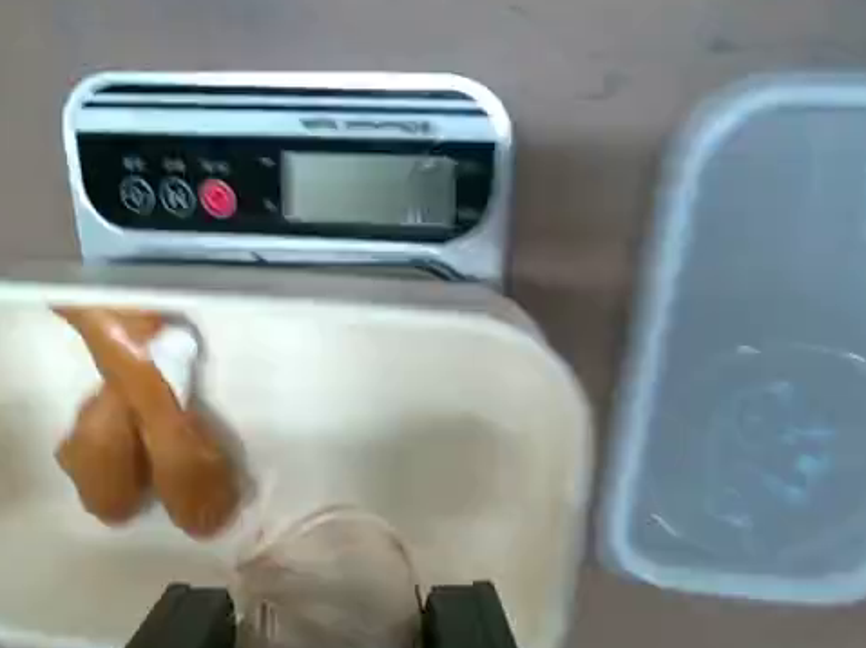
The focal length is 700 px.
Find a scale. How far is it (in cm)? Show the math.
Position in the image: (296, 169)
Edge pixels: (67, 156), (512, 182)
Span in the image = √((512 − 67)² + (182 − 156)²) = 446 px
Actual span ≈ 14.8 cm
Distance = focal length × actual span ÷ span in the image = 700 × 14.8 ÷ 446 = 23.2 cm
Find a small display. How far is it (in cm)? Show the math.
Position in the image: (328, 187)
Edge pixels: (282, 186), (454, 191)
Span in the image = √((454 − 282)² + (191 − 186)²) = 172 px
Actual span ≈ 5.6 cm
Distance = focal length × actual span ÷ span in the image = 700 × 5.6 ÷ 172 = 22.8 cm
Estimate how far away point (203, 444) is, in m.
0.237
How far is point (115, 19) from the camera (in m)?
0.231
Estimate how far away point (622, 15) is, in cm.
21.1
